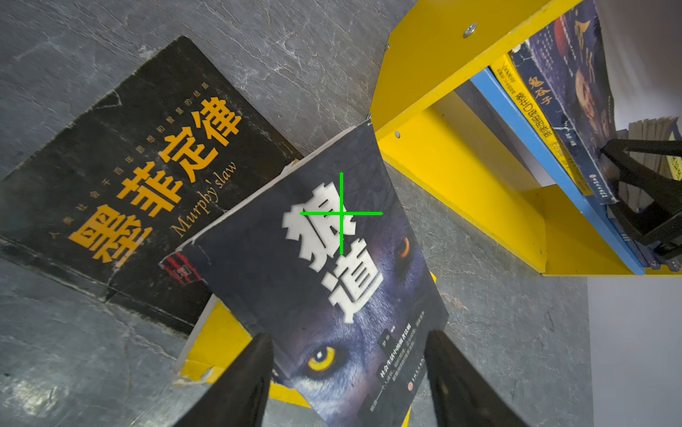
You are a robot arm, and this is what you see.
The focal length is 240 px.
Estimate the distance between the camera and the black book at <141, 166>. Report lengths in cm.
roughly 14.6 centimeters
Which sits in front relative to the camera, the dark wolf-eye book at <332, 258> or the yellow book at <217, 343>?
the yellow book
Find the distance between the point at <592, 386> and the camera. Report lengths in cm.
roughly 55.9 centimeters
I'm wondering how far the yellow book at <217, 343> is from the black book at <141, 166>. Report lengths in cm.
roughly 10.9 centimeters
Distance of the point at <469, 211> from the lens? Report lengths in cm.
roughly 37.9 centimeters
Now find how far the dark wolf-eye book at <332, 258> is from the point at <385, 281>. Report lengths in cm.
roughly 5.7 centimeters
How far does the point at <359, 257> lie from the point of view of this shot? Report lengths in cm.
roughly 18.8 centimeters
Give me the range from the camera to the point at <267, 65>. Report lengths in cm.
roughly 24.7 centimeters
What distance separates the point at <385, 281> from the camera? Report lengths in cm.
roughly 20.3 centimeters
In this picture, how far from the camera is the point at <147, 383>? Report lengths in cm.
roughly 15.6 centimeters
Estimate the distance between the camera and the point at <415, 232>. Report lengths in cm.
roughly 32.3 centimeters
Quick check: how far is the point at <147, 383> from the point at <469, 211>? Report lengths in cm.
roughly 40.7 centimeters
